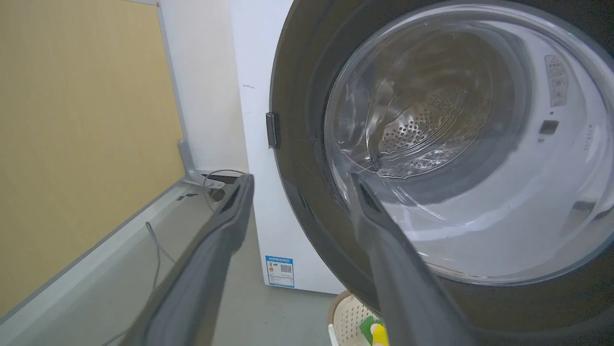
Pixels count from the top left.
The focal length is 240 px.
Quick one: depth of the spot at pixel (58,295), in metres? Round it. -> Roughly 0.62m.
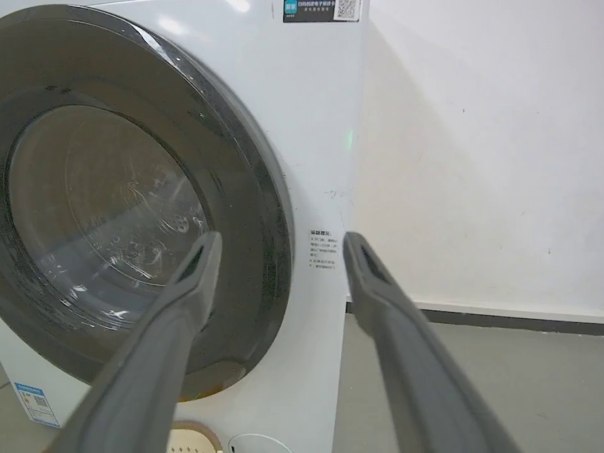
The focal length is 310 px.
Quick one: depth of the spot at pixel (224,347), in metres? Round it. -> Roughly 0.37m.
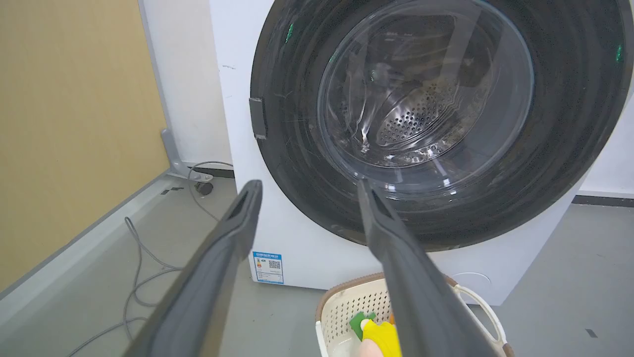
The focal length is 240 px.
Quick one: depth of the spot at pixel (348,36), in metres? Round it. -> Roughly 0.34m.
